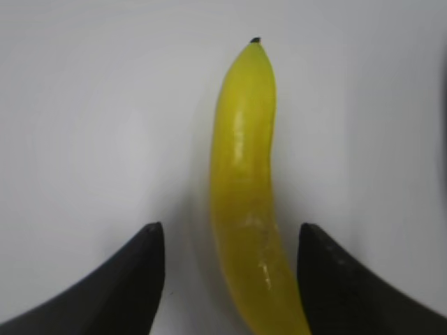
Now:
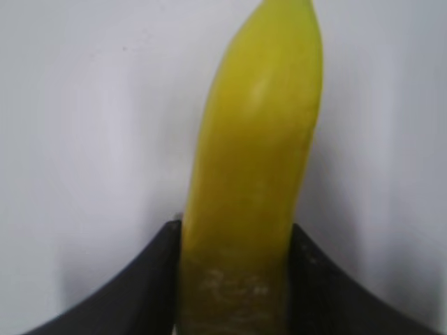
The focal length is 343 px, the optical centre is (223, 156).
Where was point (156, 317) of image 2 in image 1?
on the gripper
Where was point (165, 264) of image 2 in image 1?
on the gripper
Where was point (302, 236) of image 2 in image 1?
on the gripper
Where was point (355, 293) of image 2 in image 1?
on the gripper
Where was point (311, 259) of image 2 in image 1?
on the gripper
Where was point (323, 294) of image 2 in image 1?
on the gripper
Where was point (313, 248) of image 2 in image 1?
on the gripper
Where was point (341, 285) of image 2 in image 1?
on the gripper
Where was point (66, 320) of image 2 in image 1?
on the gripper
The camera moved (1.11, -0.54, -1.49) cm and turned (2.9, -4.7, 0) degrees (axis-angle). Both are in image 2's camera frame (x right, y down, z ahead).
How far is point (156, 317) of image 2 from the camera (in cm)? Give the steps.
Same point in image 1: it moves with the camera, so can't triangulate
Depth: about 8.3 cm
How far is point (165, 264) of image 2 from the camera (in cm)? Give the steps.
Same point in image 1: it moves with the camera, so can't triangulate
Depth: about 9.2 cm
